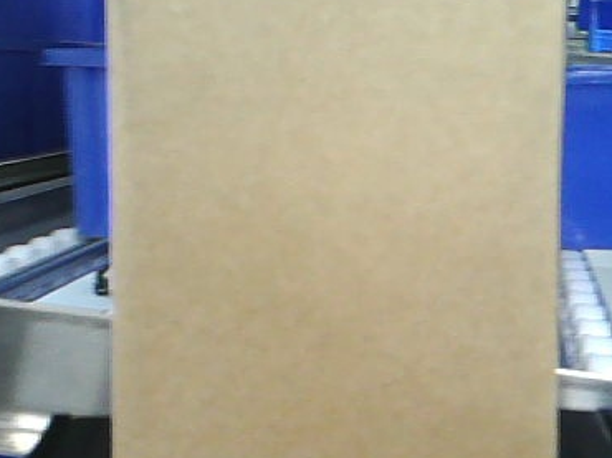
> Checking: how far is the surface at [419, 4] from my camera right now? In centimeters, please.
8.4 cm.
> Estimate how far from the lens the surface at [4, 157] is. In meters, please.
0.991 m.
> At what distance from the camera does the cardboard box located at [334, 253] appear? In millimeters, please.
86 mm.
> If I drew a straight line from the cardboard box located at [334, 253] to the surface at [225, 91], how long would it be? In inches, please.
0.8 in.
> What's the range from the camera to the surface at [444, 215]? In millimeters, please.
85 mm.
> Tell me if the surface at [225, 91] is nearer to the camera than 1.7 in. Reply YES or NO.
NO.
